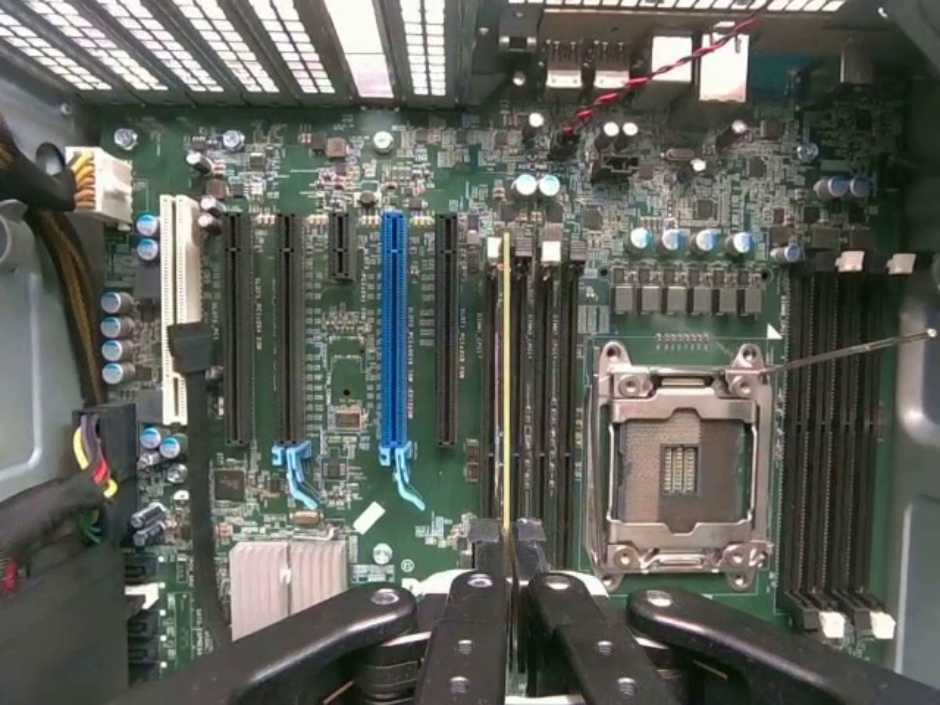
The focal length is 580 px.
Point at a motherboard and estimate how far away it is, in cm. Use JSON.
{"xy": [478, 316], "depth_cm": 23.1}
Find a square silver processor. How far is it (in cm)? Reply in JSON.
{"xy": [677, 434], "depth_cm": 23.3}
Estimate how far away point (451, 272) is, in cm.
22.6
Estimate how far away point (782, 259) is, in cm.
23.0
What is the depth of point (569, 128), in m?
0.207
